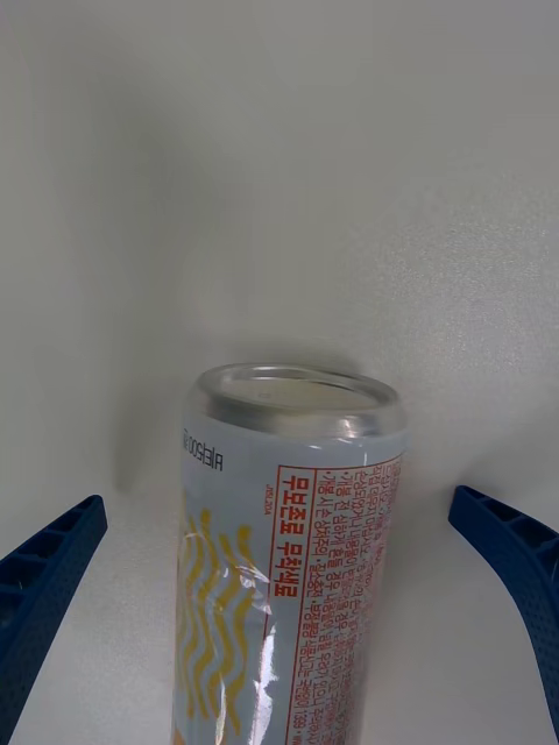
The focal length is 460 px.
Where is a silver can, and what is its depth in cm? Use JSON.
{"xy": [291, 536], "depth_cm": 8.8}
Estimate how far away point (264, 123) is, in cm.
12.1
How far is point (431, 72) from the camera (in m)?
0.115
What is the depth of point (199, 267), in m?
0.130
